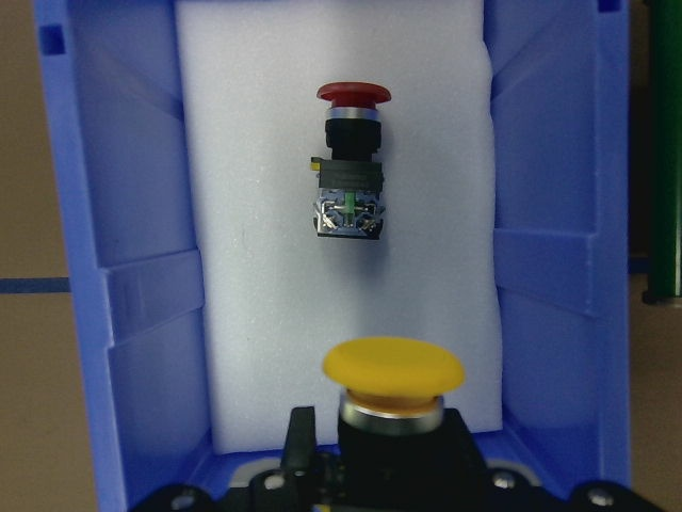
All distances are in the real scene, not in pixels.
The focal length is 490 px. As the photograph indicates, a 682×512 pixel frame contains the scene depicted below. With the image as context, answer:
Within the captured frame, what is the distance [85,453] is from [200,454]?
0.358 feet

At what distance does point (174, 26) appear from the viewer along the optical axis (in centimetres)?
27.0

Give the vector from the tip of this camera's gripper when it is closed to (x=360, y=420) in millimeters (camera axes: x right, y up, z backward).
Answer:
(-8, 11, 20)

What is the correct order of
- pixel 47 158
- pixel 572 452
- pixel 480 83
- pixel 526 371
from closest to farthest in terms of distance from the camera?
pixel 572 452 < pixel 526 371 < pixel 480 83 < pixel 47 158

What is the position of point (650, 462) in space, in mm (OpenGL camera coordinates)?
(205, -136, -328)

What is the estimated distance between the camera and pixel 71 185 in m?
0.175

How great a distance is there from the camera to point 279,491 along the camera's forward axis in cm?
10.7

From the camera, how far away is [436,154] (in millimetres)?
279

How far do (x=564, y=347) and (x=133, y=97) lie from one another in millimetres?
215

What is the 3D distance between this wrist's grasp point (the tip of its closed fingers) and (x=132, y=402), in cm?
10.3

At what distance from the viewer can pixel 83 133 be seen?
17.6cm

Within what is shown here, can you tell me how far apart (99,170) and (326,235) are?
0.359 feet

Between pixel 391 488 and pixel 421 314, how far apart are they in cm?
18.0

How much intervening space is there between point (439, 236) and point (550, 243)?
8.0 cm

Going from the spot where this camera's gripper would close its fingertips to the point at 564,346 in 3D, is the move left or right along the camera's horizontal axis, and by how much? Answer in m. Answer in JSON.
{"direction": "right", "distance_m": 0.080}

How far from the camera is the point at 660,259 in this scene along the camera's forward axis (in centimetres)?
25.2

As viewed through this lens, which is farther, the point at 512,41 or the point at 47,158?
the point at 47,158

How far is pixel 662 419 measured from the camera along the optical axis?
325mm

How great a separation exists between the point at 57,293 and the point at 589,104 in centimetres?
31.5

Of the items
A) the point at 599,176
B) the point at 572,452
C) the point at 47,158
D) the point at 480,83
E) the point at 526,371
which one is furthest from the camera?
the point at 47,158

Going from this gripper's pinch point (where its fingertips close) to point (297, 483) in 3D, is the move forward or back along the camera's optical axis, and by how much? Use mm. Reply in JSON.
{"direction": "back", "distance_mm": 44}

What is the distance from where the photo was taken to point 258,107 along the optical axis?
27.7 centimetres

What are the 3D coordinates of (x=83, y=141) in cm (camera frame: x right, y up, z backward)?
(-9.3, 4.2, -17.6)

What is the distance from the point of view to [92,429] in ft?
0.598

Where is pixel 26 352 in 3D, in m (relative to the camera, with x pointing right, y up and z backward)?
(-0.206, -0.061, -0.319)

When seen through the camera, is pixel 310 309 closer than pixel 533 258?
No

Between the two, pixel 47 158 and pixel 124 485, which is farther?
pixel 47 158
